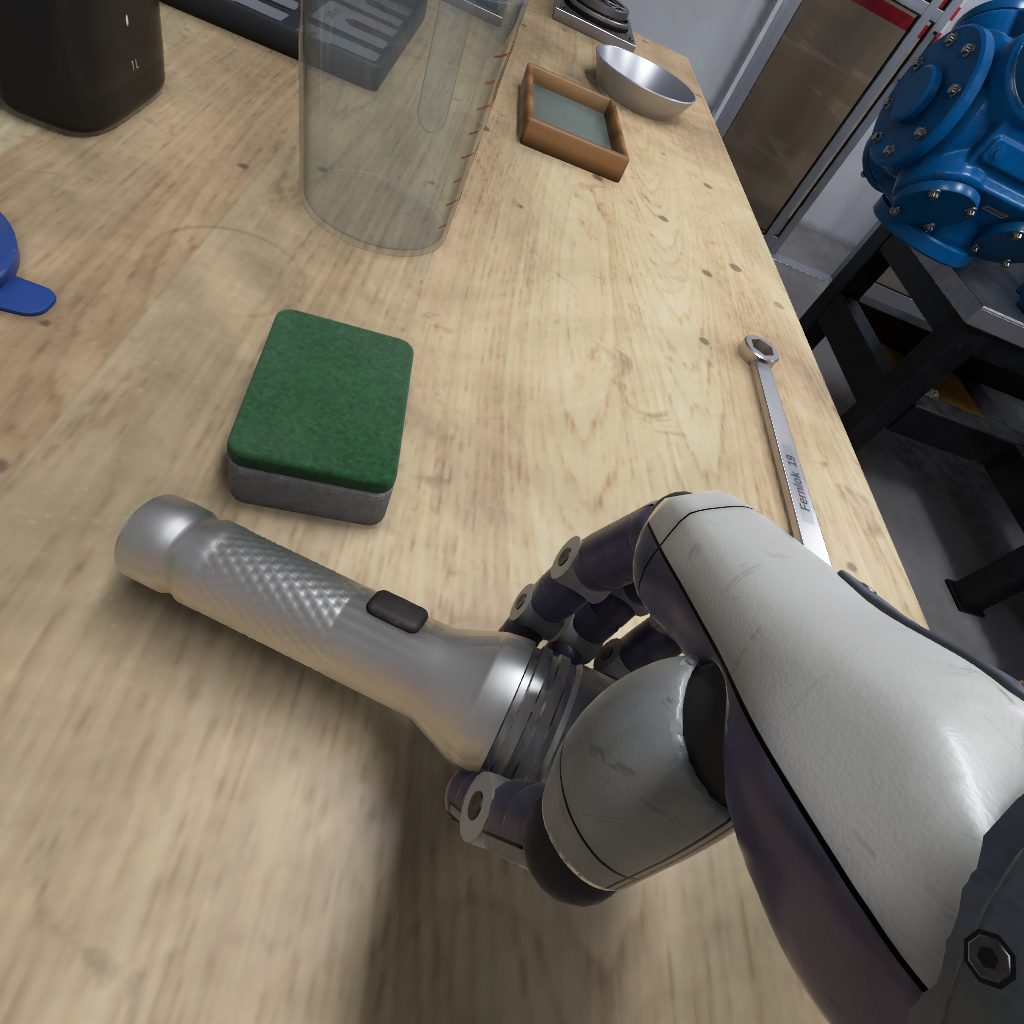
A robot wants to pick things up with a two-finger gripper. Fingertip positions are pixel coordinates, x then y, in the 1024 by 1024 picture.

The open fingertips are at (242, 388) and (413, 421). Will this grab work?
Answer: Yes

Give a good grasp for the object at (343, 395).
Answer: [[227, 404], [420, 447]]

